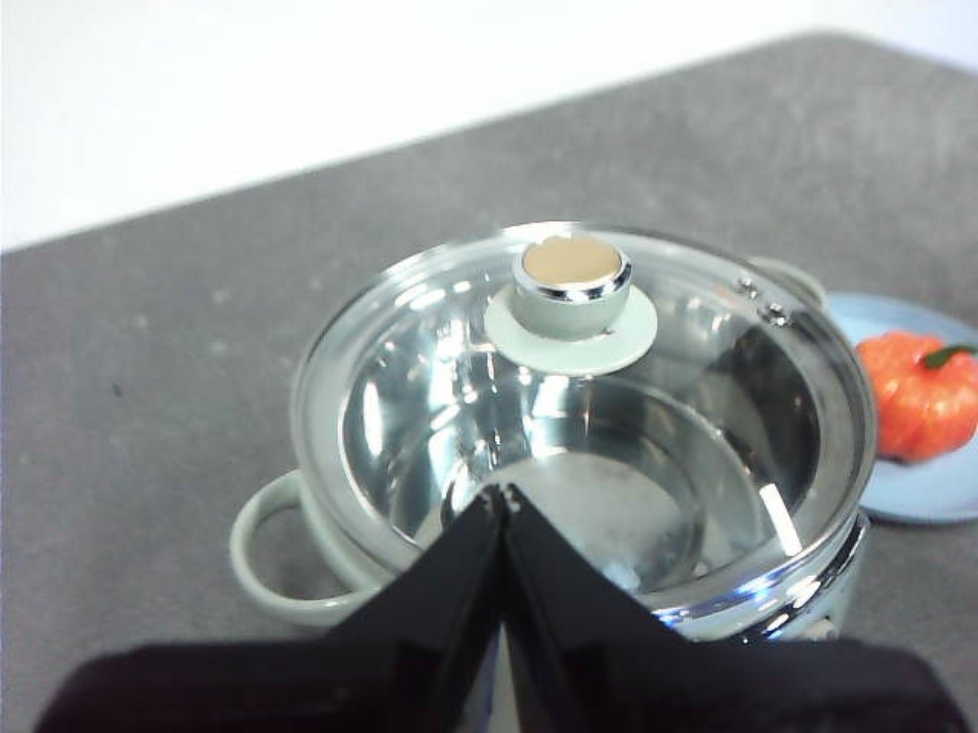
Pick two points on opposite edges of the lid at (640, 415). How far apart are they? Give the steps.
True size ≈ 23.8 cm
Opposite edges: (299, 373), (872, 445)
Apparent size = √((872 - 299)² + (445 - 373)²) = 578 px
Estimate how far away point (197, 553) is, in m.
0.404
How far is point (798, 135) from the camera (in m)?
0.760
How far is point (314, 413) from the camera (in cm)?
29.6
